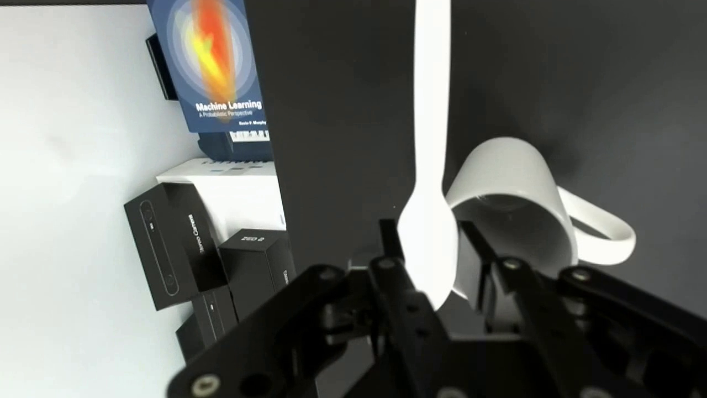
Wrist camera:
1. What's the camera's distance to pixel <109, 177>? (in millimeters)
696 millimeters
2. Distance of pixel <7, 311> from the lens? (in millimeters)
571 millimeters
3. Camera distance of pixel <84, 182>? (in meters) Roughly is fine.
0.65 meters
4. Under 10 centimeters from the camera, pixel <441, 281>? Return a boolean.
False
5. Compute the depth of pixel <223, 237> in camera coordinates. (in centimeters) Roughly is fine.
81 centimeters
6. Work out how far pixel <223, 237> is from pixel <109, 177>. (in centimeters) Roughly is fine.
23 centimeters
